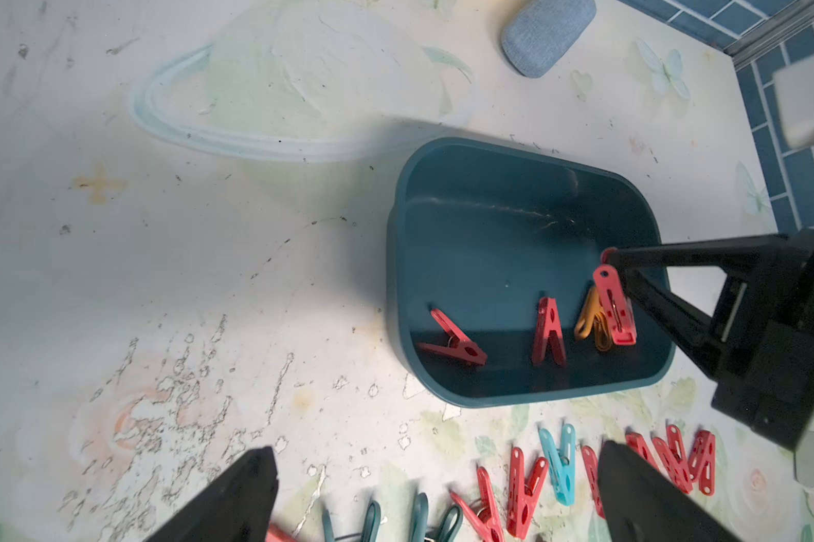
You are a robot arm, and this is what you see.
Operator: Fingertips to the light blue case at (541,33): how far? Report lengths in centimeters. Roughly is fine. Don't use digits.
Robot: thirty-eight centimetres
Operator: How far to the side of the end effector does the red clothespin at (524,491) lie? Report lengths in centimeters. Roughly is fine. Don't use digits.
Robot: seven centimetres right
Operator: What is the vertical displacement of the red clothespin at (524,491) from the gripper axis in the end effector's frame? Report lengths in centimeters. Roughly is fine. Don't use digits.
Robot: eighteen centimetres down
Operator: how far sideways is the dark teal storage box at (506,222) from the tool tip
Report lengths in centimeters. Roughly is fine. Don't use digits.
Robot: six centimetres right
Operator: Give me the range from the camera to the red clothespin at (524,491). Report lengths in centimeters. Roughly is fine. Don't use digits.
Robot: twenty-seven centimetres
Operator: Along the direction of approach, how far does the dark teal storage box at (506,222) lie ahead of the tips? Report lengths in centimeters. Roughly is fine. Don't use digits.
Robot: twenty-three centimetres
